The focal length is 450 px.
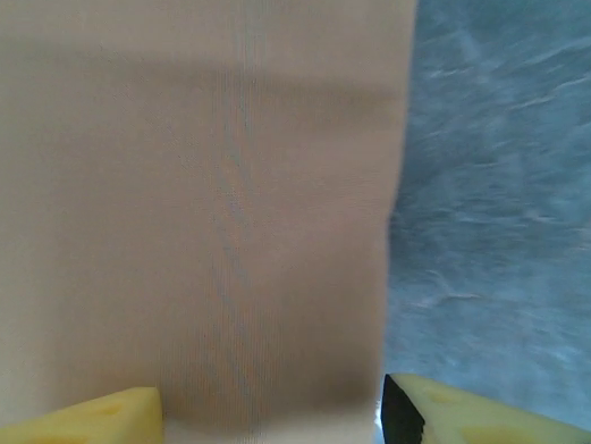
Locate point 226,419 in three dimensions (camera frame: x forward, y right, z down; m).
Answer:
(0.128, -0.020, 0.058)

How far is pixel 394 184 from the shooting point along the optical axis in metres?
0.126

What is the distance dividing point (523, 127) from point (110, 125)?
11.1cm

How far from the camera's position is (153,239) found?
4.76 inches

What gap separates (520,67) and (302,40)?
5.8 cm

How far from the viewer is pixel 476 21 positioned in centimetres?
12.0

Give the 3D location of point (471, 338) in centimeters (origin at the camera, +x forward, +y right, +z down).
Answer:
(13.4, 5.2, 3.5)

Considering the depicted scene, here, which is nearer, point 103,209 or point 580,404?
point 103,209

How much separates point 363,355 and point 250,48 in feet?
0.301

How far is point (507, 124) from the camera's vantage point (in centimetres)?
12.5

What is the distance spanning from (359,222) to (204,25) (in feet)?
0.218

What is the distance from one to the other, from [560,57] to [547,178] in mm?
32

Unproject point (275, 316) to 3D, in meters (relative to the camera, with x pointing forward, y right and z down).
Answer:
(0.127, -0.006, 0.027)

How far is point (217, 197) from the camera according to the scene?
12.2 cm

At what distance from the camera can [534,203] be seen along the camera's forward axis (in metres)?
0.129

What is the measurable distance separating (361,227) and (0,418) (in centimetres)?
11.5

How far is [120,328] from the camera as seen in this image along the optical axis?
0.122 meters

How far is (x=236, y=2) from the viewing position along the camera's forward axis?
115 millimetres

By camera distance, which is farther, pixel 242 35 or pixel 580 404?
pixel 580 404

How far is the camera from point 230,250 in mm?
124
